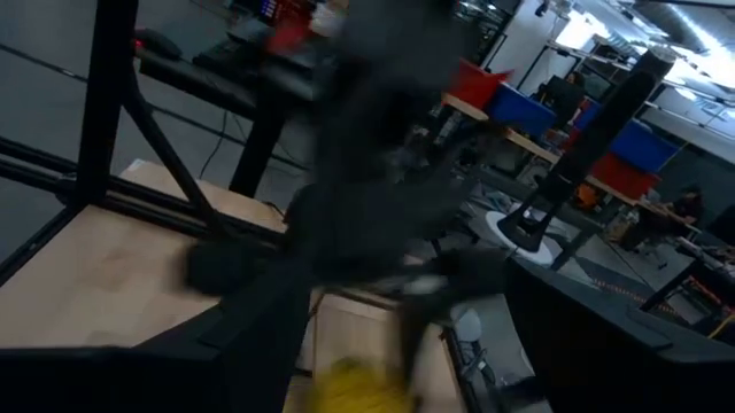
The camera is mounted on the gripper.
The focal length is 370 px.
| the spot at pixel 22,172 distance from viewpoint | 60.8 cm |
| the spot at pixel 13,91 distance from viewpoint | 207.9 cm |
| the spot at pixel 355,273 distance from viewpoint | 20.8 cm |
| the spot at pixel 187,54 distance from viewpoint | 99.5 cm |
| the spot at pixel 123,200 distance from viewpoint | 66.8 cm |
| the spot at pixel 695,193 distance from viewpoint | 477.5 cm |
